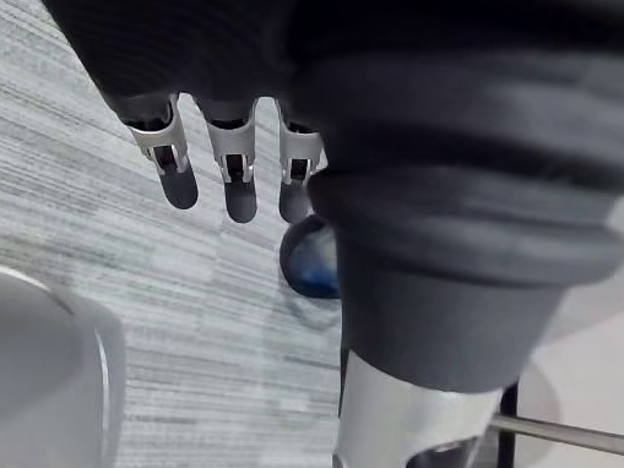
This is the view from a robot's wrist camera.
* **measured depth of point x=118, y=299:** 540 millimeters
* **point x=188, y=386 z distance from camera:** 593 millimeters
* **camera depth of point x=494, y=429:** 1120 millimeters
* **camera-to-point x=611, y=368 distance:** 1058 millimeters
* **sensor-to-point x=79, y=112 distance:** 538 millimeters
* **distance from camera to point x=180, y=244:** 607 millimeters
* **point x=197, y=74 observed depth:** 83 millimeters
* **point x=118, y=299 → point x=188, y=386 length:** 183 millimeters
